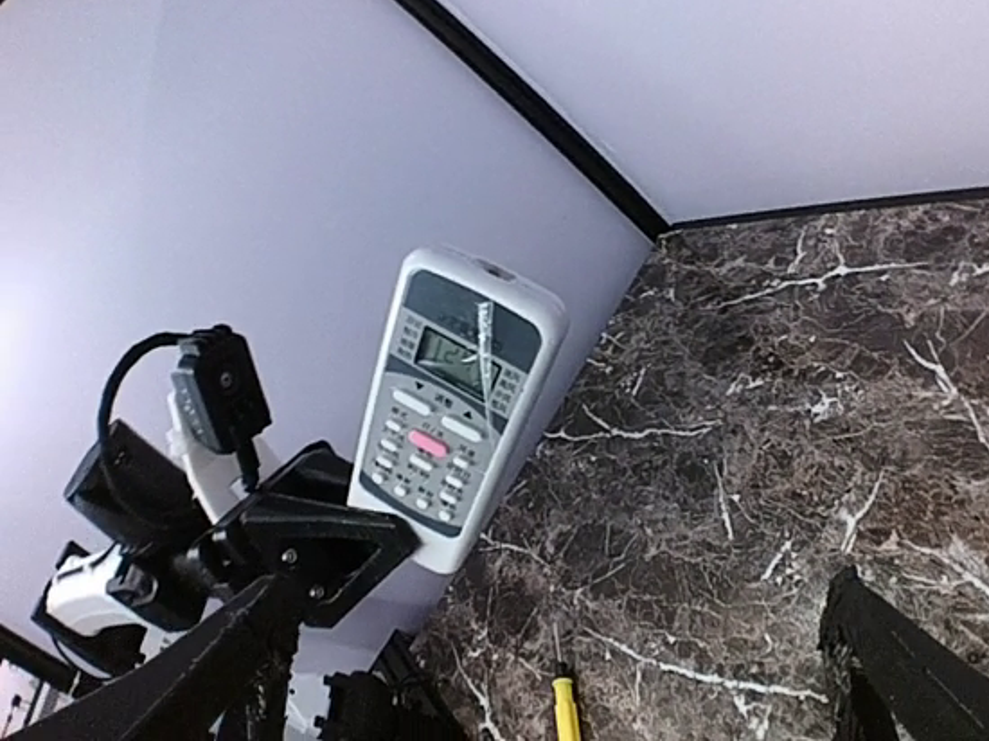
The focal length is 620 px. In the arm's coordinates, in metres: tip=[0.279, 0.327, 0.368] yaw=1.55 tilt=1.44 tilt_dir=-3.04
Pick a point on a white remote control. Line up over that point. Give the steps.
White remote control: pixel (473, 335)
Spot straight below the gripper: below the picture
Error right in the picture: about -0.030 m
Error up in the picture: about 0.099 m
Picture right, in the arm's axes = (cos(yaw), sin(yaw)) = (cos(1.55), sin(1.55)) = (0.021, 1.000)
Picture up, in the arm's axes = (-sin(yaw), cos(yaw)) = (-1.000, 0.021)
Move = error right * picture right + error up * picture up = -0.030 * (0.021, 1.000) + 0.099 * (-1.000, 0.021) = (-0.100, -0.028) m
Target = tip + move = (0.279, 0.327) + (-0.100, -0.028) = (0.179, 0.299) m
Length of the move = sqrt((-0.100)^2 + (-0.028)^2) = 0.104 m
Lined up to begin with (within 0.02 m)? 0.104 >= 0.02, so no
